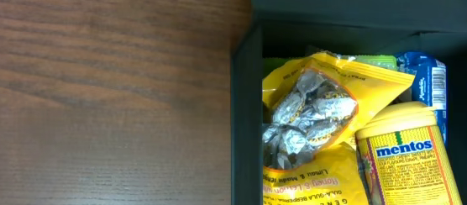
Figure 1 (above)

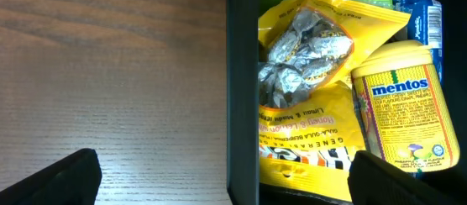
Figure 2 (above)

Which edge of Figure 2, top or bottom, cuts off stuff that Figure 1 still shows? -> top
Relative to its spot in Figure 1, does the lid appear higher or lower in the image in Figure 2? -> higher
